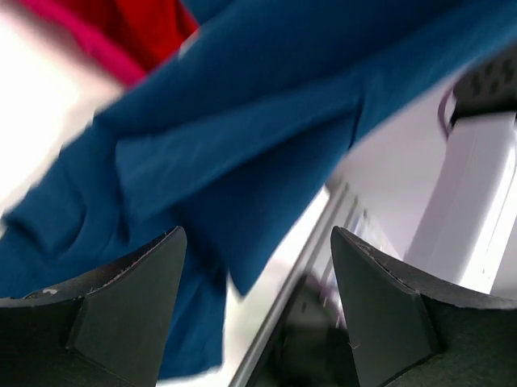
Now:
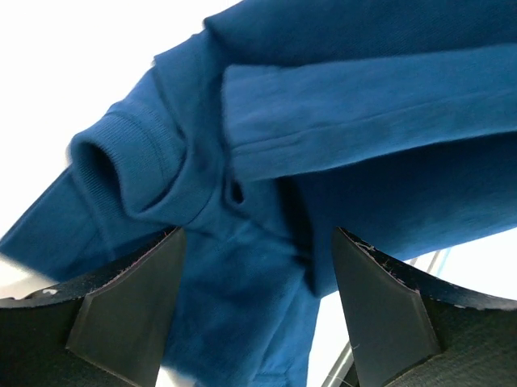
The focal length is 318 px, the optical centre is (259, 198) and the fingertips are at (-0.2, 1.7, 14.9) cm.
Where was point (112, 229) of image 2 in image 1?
[42, 271]
